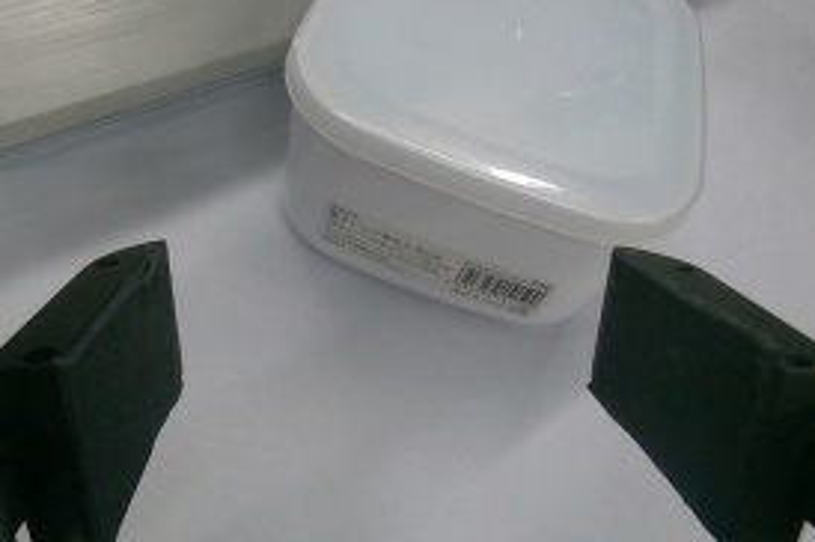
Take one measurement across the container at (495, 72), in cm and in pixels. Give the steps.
Real size ≈ 11.1 cm
Opposite edges: (292, 135), (700, 135)
Size in the image = 700 − 292 = 408 px
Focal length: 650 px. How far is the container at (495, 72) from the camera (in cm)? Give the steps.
Depth = focal length × real size ÷ size in the image = 650 × 11.1 ÷ 408 = 17.7 cm
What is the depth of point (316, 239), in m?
0.197
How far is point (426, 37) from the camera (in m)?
0.178
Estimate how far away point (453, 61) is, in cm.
17.4
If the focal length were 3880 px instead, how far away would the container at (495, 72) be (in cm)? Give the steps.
Depth = focal length × real size ÷ size in the image = 3880 × 11.1 ÷ 408 = 105.6 cm
